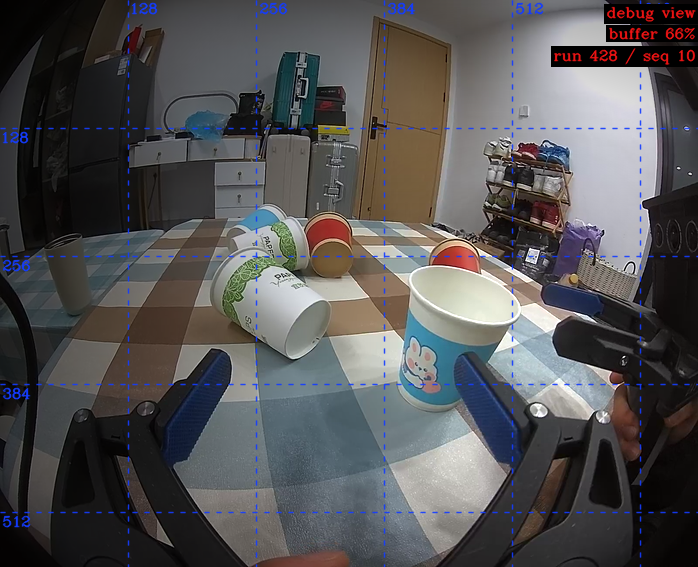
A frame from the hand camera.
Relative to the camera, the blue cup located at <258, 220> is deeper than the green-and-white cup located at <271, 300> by 20.3 centimeters.
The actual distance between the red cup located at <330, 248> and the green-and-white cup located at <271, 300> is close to 17.3 centimeters.
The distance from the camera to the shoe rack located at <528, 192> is 175.8 centimeters.
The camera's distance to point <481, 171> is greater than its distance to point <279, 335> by 234.9 centimeters.
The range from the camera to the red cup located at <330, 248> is 36.3 centimeters.
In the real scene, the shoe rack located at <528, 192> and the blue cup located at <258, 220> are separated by 223.6 centimeters, point to point.
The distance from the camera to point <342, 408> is 18.0 centimeters.
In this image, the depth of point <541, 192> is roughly 161.3 centimeters.
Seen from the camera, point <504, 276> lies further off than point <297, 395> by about 25.7 centimeters.
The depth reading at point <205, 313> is 27.0 centimeters.
